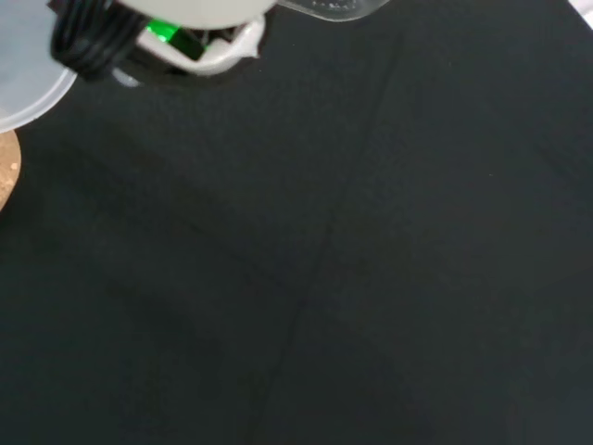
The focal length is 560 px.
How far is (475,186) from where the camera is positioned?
58.4 centimetres

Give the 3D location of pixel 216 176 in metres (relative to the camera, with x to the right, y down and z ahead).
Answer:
(-0.059, -0.033, 0.401)

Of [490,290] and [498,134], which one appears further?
[498,134]

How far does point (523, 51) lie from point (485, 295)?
361 mm

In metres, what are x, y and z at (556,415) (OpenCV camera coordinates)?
(0.249, 0.187, 0.554)

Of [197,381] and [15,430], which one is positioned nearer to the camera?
[15,430]

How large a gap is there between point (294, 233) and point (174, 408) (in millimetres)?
153

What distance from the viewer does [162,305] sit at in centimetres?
35.1

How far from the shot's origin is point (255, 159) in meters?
0.426

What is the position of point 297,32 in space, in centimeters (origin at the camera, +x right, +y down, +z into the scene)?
(-0.1, -16.6, 49.4)

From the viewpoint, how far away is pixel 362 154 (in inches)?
19.61

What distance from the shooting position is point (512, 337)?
0.549 metres

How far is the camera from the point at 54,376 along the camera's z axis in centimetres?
30.5

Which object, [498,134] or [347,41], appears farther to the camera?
[498,134]

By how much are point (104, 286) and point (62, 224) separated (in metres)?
0.043

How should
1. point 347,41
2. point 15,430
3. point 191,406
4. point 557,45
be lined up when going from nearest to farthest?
point 15,430 < point 191,406 < point 347,41 < point 557,45

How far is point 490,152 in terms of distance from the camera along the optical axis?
24.38 inches

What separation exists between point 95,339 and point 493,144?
47.3 centimetres

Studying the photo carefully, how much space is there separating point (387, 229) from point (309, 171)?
3.56 inches

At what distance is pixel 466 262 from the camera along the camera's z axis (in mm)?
539

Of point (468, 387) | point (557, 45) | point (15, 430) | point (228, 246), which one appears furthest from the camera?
point (557, 45)

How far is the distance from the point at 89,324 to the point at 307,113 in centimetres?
24.5

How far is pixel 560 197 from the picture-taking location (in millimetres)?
679
